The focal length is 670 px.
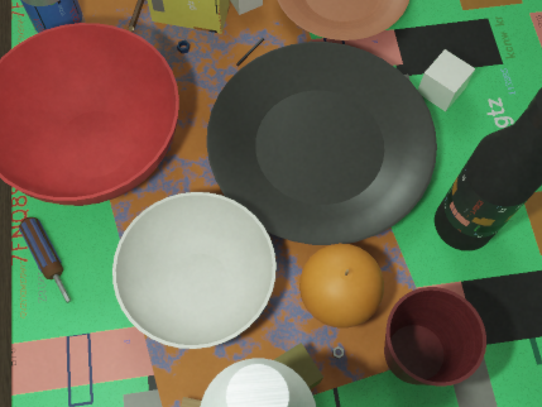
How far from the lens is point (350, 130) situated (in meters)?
0.716

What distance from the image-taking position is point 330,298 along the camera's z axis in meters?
0.582

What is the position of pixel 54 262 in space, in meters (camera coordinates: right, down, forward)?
(-0.208, 0.057, 0.641)

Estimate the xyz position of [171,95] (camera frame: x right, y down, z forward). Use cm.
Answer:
(-10.0, -10.8, 66.8)

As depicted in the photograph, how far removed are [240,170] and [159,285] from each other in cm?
14.3

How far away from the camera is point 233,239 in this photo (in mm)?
655

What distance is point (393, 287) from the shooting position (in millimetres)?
654

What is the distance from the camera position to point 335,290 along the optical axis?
0.581 m

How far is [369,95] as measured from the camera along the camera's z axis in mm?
729

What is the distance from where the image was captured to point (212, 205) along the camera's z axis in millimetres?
642

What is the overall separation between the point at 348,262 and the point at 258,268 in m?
0.092

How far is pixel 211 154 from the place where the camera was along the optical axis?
683 mm

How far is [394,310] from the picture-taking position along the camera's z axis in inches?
22.12

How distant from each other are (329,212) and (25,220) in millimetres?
301

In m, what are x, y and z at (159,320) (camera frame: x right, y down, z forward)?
(-0.104, 0.109, 0.621)
